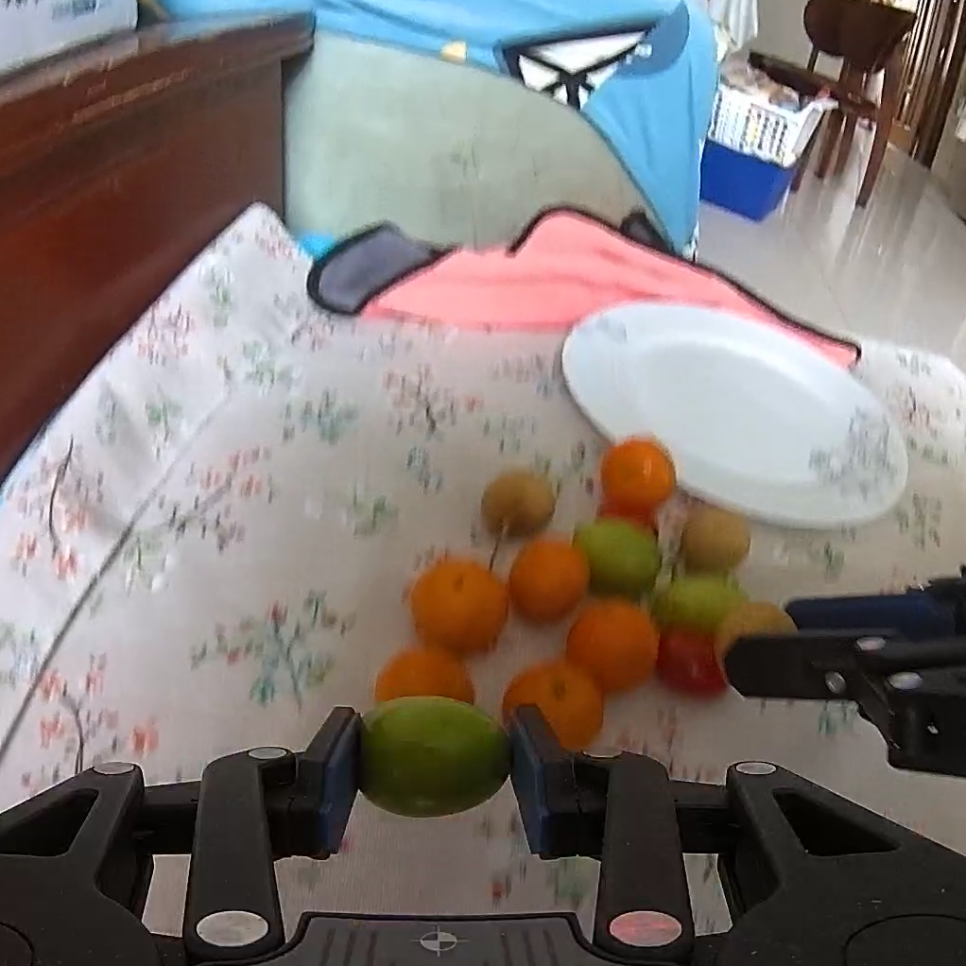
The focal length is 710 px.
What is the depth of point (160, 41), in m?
0.268
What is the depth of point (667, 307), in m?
0.418
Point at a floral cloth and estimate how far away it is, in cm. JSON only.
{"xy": [195, 559], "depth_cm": 26.7}
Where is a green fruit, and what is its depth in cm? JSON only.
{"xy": [431, 755], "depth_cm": 13.2}
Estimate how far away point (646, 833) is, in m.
0.078
